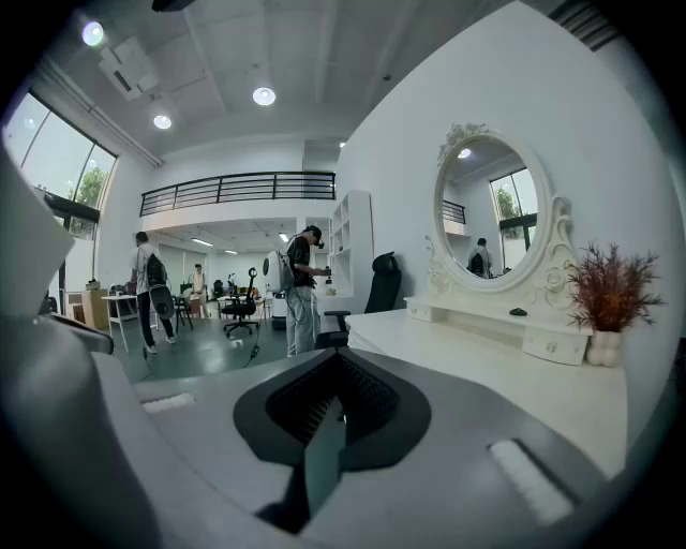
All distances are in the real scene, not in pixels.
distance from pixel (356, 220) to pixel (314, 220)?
Approx. 2.31 m.

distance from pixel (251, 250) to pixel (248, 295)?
Approx. 2.45 m.

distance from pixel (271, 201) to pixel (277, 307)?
Approx. 2.48 m.

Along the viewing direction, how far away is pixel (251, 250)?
Approx. 4.44 m.

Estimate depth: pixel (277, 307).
Approx. 2.54 m.

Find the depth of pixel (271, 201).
Approx. 3.45 m.

